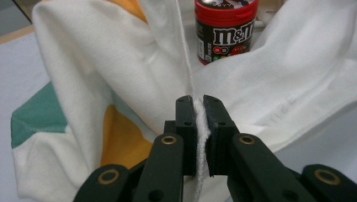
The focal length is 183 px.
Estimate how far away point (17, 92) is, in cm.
24.3
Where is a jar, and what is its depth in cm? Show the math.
Pixel: (225, 28)
Edge pixels: (196, 32), (252, 32)
Apparent size = 252 - 196 = 56 px
Physical size ~ 5.9 cm
Depth = focal length * physical size / apparent size = 183 * 5.9 / 56 = 19.3 cm
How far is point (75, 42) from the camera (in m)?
0.12
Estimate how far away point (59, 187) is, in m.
0.14
